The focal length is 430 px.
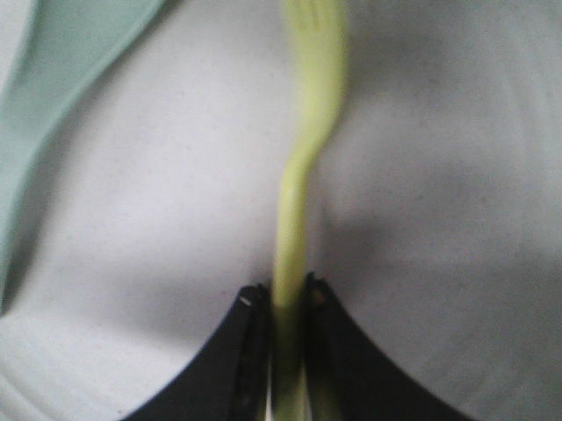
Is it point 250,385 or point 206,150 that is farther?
point 206,150

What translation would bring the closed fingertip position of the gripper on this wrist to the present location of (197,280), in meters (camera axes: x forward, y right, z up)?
(0.010, -0.027, 0.008)

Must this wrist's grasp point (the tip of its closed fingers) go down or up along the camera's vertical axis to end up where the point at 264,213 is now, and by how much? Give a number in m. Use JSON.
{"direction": "up", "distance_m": 0.028}

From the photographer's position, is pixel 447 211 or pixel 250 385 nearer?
pixel 250 385

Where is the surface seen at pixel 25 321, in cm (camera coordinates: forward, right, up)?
(13.3, -7.7, -3.7)

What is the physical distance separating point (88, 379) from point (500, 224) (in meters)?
0.130

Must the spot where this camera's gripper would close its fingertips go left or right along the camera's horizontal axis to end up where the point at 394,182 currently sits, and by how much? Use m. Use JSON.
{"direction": "right", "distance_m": 0.028}

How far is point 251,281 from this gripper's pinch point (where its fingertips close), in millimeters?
16

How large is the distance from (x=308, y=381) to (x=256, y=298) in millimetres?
26

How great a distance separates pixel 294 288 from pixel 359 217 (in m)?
0.026

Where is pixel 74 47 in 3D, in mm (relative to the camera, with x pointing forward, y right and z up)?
(119, -56, 42)

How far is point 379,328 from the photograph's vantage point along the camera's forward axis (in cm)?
12.3

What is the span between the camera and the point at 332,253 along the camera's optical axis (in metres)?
0.120

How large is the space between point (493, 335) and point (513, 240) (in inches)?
1.07

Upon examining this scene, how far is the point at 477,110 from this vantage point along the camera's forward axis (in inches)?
4.43

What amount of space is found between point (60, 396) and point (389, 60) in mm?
139

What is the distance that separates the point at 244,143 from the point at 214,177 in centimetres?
1.3

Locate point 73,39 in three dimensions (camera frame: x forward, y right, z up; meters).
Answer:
(0.118, -0.056, 0.044)

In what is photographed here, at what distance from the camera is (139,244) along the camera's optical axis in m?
0.128

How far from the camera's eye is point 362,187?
0.117 metres

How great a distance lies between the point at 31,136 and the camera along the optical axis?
0.124 meters

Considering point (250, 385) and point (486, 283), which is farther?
point (486, 283)

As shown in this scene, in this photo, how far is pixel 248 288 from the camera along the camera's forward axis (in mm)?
112

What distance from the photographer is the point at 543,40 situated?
0.109m

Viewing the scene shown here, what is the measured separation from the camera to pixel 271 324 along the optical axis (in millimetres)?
109
